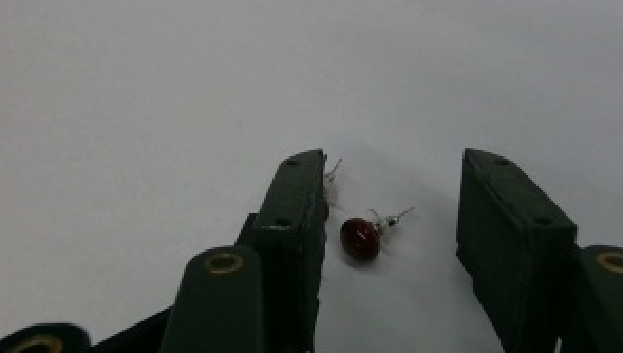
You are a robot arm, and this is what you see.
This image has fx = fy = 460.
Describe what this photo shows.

Two dark gripper jaws reach in from the bottom of the photo over a plain white or pale grey surface. A small, shiny dark red bead with a thin metal pin lies in the gap between them. A second, similar item is partly hidden behind the left jaw.

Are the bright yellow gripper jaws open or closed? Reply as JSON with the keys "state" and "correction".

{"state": "open", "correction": "The gripper jaws are dark green or blackish, not bright yellow."}

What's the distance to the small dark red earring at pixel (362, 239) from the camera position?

11.1 centimetres

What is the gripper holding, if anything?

The gripper isn't holding anything.

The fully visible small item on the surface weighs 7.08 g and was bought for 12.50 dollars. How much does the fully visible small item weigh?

7.08 g

